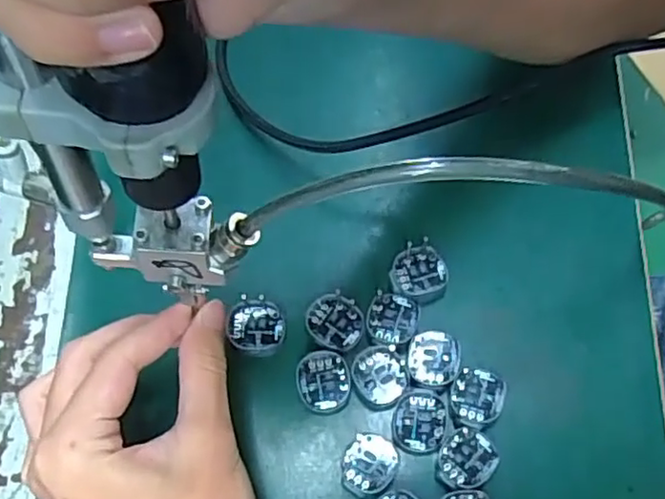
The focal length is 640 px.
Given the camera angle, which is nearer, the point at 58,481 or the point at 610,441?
the point at 58,481

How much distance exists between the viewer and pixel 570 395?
0.295m

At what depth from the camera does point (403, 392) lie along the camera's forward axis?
11.51 inches

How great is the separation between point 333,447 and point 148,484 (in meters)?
0.089

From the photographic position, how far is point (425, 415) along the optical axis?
287mm

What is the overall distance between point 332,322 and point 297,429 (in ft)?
0.180

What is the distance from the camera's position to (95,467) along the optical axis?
0.222m

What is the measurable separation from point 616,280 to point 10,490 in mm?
316

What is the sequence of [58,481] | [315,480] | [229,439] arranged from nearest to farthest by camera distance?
1. [58,481]
2. [229,439]
3. [315,480]

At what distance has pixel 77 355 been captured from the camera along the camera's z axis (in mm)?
266

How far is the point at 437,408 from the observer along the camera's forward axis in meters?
0.289

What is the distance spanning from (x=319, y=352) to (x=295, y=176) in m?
0.103

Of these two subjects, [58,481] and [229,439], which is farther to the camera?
[229,439]

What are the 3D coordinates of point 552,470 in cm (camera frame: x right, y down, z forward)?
(10.2, 10.2, 27.9)

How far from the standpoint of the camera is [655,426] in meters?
0.288

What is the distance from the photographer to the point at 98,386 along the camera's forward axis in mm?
237

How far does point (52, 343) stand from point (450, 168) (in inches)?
8.98

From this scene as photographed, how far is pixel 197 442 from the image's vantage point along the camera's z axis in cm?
24.0

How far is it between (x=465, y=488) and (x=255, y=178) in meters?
0.190

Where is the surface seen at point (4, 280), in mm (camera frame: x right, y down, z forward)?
(-168, 18, 336)

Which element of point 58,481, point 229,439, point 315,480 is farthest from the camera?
point 315,480

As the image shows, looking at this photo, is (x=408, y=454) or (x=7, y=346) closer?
(x=408, y=454)

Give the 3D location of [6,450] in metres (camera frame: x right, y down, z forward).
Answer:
(-0.154, 0.096, 0.297)
